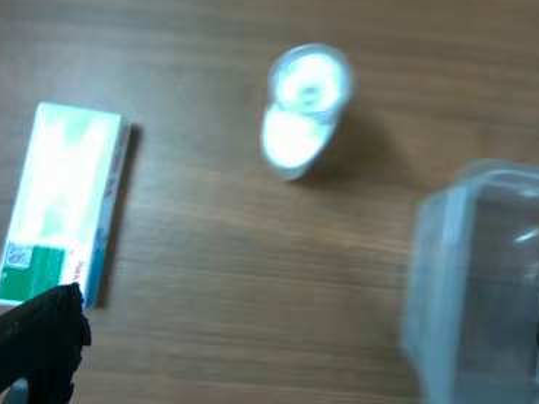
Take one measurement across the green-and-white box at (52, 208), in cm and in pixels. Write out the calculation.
Real size ≈ 5.5 cm
Opposite edges: (17, 200), (109, 221)
Size in pixels = √((109 − 17)² + (221 − 200)²) = 94 px
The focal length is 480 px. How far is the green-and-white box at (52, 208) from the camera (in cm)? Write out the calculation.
Depth = focal length × real size / size in pixels = 480 × 5.5 / 94 = 28.1 cm
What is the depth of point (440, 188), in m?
0.326
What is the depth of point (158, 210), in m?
0.315
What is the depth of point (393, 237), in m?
0.319
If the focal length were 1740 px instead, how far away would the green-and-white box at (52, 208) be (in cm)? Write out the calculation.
Depth = focal length × real size / size in pixels = 1740 × 5.5 / 94 = 101.8 cm
